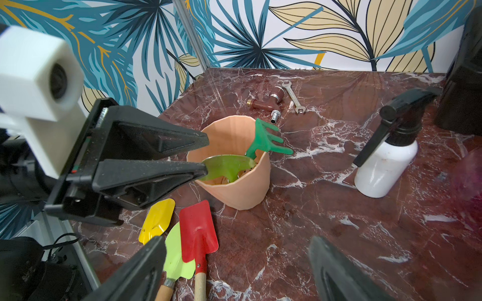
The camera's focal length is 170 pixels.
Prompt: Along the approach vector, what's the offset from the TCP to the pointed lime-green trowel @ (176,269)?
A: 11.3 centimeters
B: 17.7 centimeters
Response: A: 11.3 centimeters

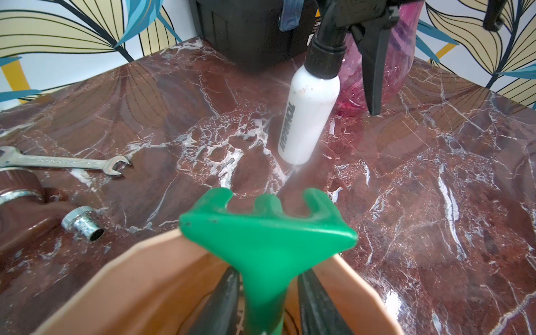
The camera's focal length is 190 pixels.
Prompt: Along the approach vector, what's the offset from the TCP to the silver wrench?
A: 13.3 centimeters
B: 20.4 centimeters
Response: A: 13.3 centimeters

